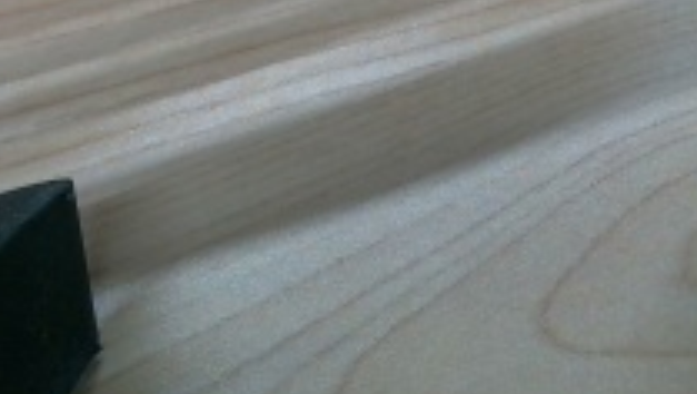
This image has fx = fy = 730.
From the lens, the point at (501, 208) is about 10.3 cm away.
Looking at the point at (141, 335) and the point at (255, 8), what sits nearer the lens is the point at (141, 335).
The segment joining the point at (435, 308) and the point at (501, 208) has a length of 1.8 cm.
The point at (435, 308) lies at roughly 9.7 cm from the camera.
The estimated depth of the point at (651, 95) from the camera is 10.9 cm.
